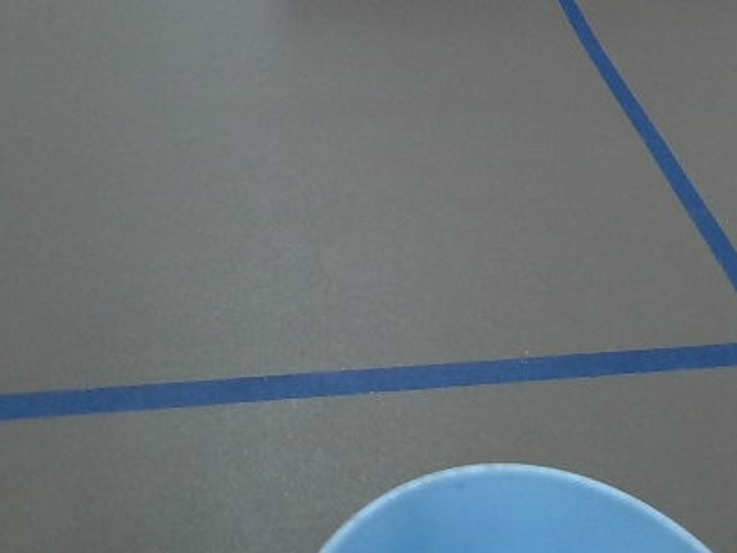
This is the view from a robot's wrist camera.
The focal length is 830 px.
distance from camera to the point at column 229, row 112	38cm.
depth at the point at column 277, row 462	24cm.
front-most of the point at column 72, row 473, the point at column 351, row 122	The point at column 72, row 473.
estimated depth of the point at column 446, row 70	42cm.
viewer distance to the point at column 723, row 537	23cm.
